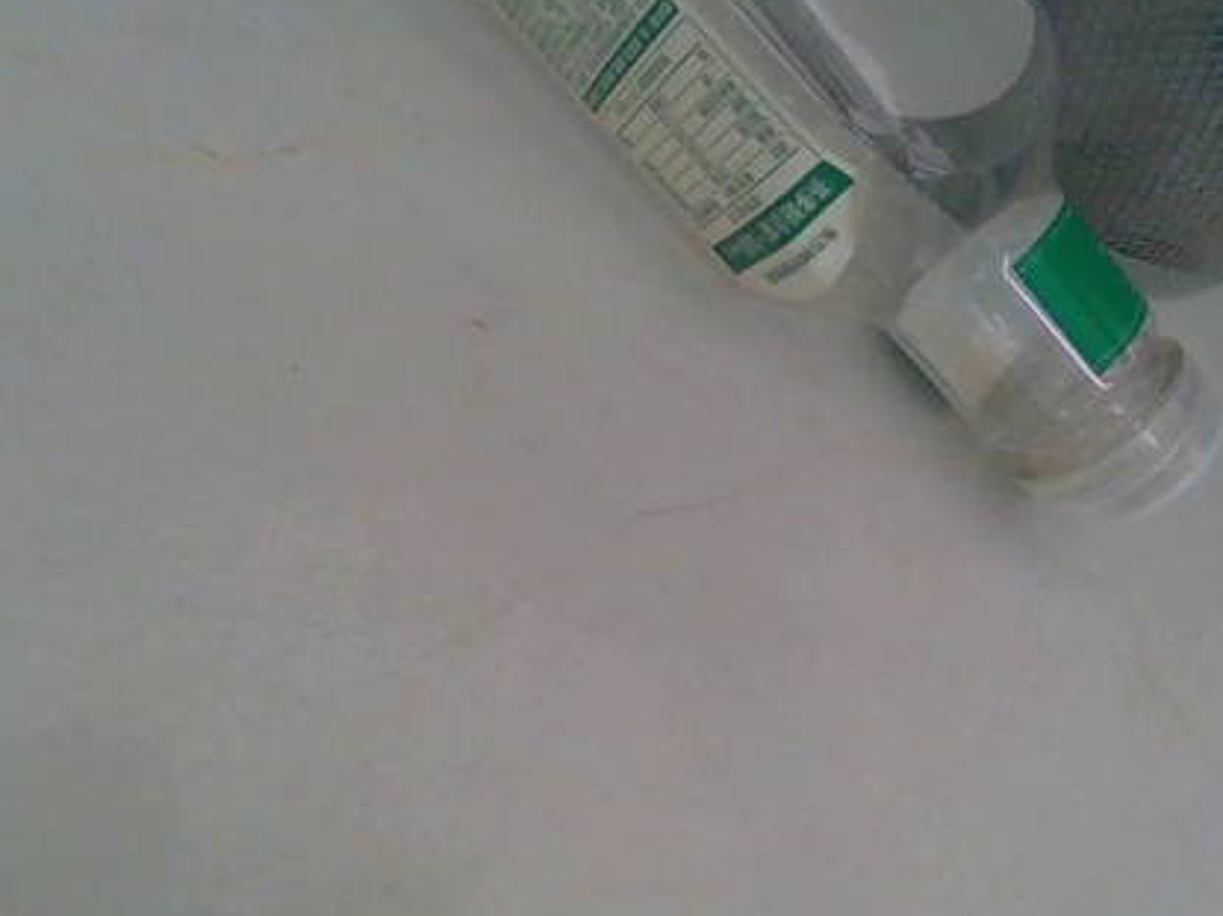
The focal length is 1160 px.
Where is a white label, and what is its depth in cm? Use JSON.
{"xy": [758, 189], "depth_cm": 19.6}
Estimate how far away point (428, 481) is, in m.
0.20
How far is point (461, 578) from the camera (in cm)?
19.6
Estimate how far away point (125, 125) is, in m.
0.18
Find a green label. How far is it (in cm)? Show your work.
Location: (1085, 293)
Endpoints: (1041, 237), (1127, 346)
Size in pixels = sqrt((1127 - 1041)**2 + (346 - 237)**2) = 139 px
Physical size ~ 2.5 cm
Depth = focal length * physical size / size in pixels = 1160 * 2.5 / 139 = 20.9 cm
